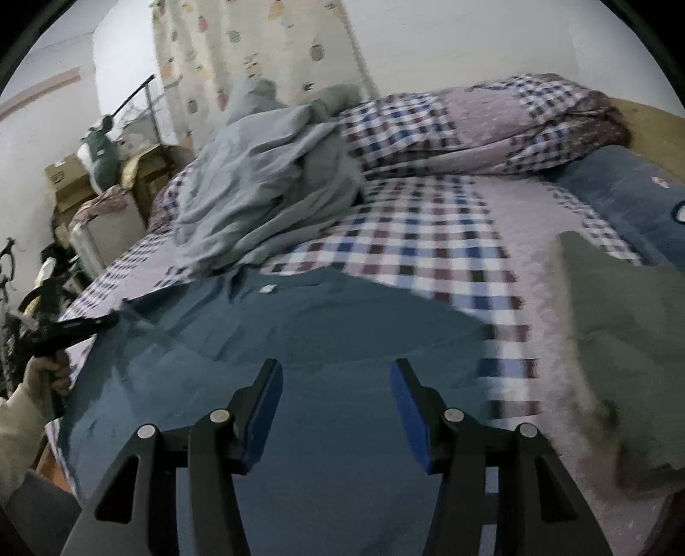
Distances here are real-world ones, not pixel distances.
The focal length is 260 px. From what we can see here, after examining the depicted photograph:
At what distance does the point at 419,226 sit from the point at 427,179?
269mm

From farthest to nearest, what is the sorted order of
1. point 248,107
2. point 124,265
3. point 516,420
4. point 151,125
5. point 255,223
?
point 151,125 → point 124,265 → point 248,107 → point 255,223 → point 516,420

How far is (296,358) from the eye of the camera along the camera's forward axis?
0.844ft

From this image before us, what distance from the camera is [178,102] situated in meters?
1.042

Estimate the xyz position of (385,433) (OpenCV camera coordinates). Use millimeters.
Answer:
(35, 98, 171)

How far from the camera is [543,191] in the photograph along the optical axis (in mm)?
502

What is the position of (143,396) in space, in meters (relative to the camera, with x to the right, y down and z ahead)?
(-0.218, 0.112, 0.221)

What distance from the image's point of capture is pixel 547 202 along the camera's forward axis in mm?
445

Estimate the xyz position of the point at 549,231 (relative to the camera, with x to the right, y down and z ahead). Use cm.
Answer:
(37.7, -11.7, 34.9)

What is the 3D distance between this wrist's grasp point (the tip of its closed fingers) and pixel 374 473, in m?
0.086

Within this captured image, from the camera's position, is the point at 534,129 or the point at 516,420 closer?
the point at 516,420

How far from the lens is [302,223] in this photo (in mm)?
450

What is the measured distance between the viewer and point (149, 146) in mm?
1169

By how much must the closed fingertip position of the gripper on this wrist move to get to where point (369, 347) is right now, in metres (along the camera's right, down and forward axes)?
(0.029, 0.012, 0.119)

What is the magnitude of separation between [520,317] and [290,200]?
1.299 ft

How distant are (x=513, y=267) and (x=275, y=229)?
37.3 centimetres

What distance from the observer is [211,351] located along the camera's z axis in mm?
275

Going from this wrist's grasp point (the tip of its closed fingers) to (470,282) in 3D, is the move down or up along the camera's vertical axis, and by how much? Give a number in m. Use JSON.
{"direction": "up", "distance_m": 0.055}

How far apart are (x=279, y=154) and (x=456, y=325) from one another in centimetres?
39.5

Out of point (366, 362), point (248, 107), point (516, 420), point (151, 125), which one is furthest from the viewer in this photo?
point (151, 125)

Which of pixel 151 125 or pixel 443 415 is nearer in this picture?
pixel 443 415

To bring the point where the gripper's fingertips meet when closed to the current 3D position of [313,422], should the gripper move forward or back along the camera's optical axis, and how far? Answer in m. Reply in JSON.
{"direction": "forward", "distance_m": 0.057}

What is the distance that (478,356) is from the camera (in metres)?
0.213

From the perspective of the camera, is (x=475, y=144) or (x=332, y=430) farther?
(x=475, y=144)

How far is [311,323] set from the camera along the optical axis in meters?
0.292

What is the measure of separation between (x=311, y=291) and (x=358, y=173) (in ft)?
1.060

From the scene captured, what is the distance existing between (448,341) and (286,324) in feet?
0.579
